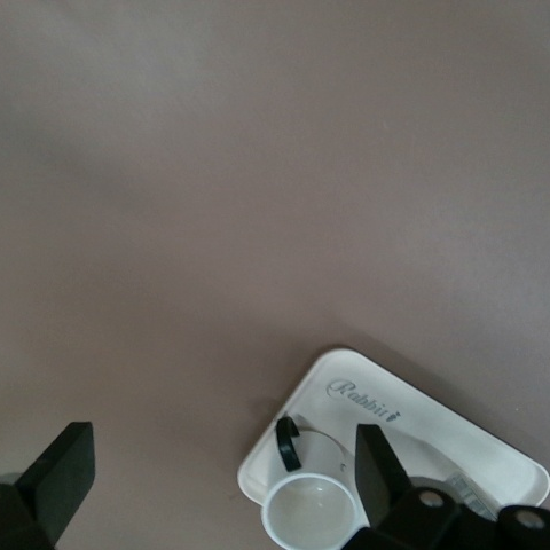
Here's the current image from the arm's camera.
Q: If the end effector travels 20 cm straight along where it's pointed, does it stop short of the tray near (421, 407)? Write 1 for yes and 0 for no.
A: 1
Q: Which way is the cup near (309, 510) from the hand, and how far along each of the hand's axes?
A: right: 7.3 cm; down: 21.6 cm; forward: 29.9 cm
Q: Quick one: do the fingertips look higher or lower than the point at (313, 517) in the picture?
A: higher
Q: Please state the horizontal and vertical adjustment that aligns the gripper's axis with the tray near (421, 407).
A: right: 19.6 cm; down: 10.7 cm
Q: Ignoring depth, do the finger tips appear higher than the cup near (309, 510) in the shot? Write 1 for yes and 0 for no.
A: 1
